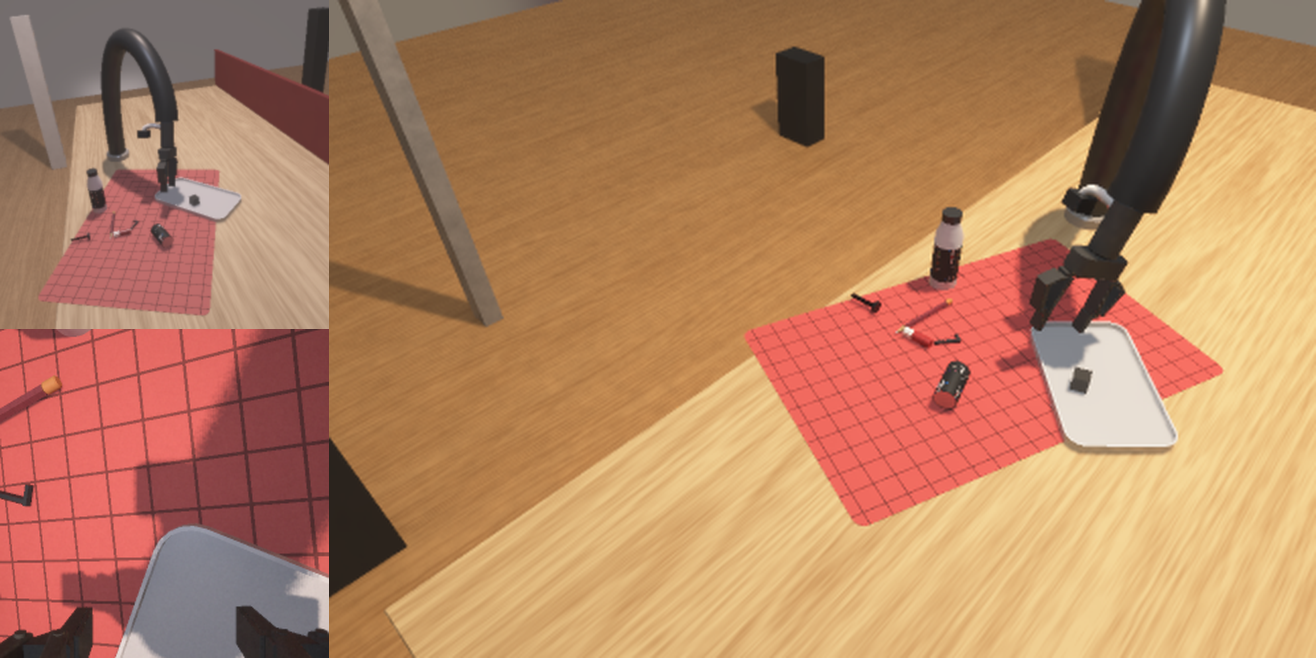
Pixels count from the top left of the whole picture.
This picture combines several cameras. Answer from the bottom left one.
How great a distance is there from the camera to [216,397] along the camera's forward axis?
178 millimetres

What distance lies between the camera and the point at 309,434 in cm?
16.6

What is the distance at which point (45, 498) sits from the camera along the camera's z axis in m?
0.21

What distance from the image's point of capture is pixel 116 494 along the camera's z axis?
0.20 meters

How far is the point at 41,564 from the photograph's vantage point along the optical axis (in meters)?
0.21

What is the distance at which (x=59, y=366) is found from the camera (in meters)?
0.20

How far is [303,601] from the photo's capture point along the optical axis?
0.547 ft

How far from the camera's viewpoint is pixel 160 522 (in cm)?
18.9
